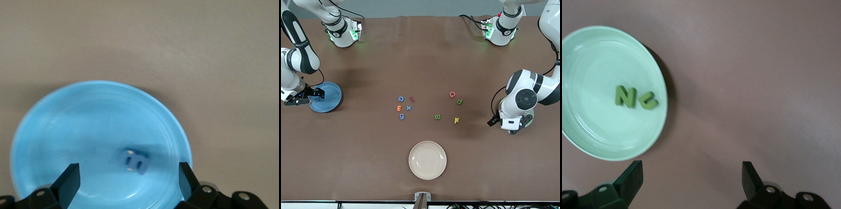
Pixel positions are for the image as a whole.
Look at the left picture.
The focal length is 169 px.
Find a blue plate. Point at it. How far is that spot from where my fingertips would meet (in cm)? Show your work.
Where the fingertips would meet: pixel (129, 166), depth ≈ 16.4 cm
Blue plate: pixel (87, 112), depth ≈ 19.2 cm
Ahead = object depth - fingertip depth = 19.2 - 16.4 = 2.8 cm
Right of the fingertips ≈ -5.0 cm
Down from the fingertips ≈ -5.1 cm
Distance = √(ahead² + right² + down²) = √(2.8² + (-5.0)² + (-5.1)²) = 7.7 cm
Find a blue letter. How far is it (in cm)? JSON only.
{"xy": [135, 160], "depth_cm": 19.6}
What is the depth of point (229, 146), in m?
0.208
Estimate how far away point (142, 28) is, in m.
0.183
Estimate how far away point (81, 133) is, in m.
0.196
